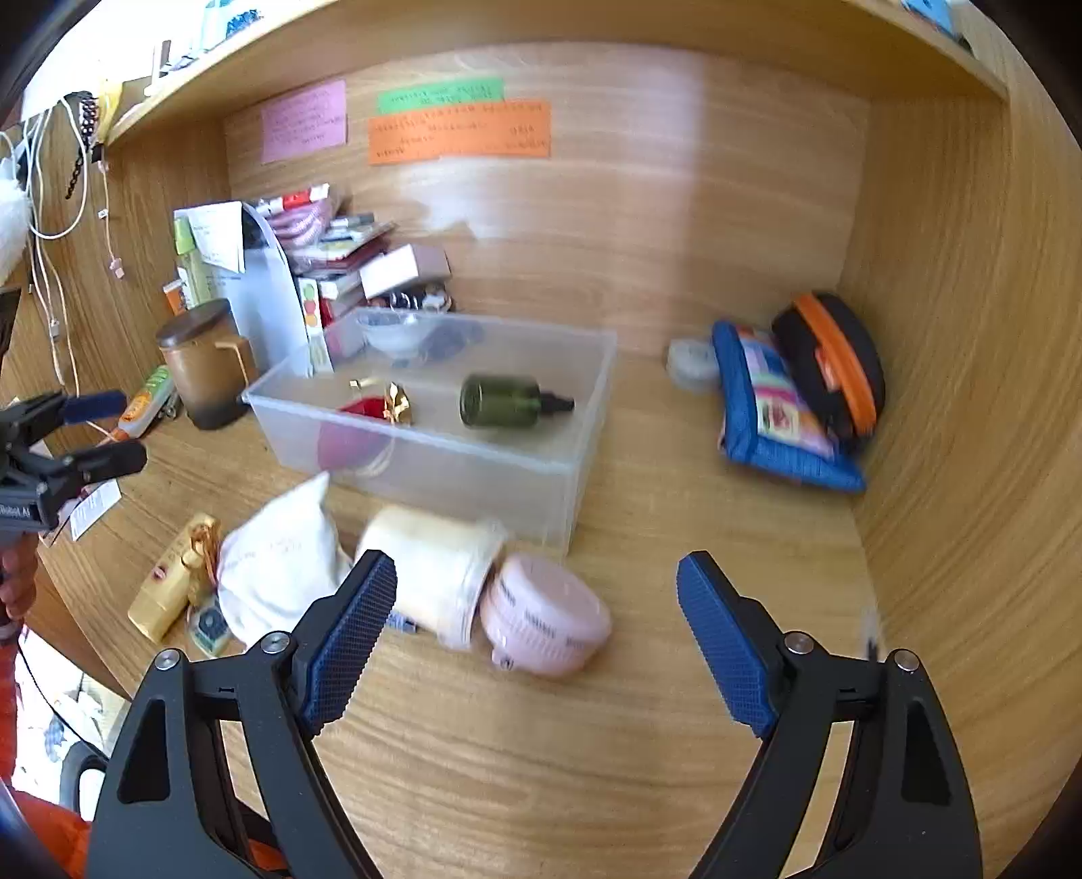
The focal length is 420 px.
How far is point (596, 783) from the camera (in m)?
0.150
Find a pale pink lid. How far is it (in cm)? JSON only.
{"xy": [542, 621], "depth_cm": 16.4}
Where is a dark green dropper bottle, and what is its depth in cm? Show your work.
Pixel: (490, 401)
Opposite edges: (516, 427), (517, 377)
Size in the image = sqrt((517 - 516)**2 + (427 - 377)**2) = 50 px
True size ~ 3.7 cm
Distance from the camera = focal length * true size / size in the image = 420 * 3.7 / 50 = 31.1 cm
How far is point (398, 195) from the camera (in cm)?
39.1
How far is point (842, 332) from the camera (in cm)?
24.7
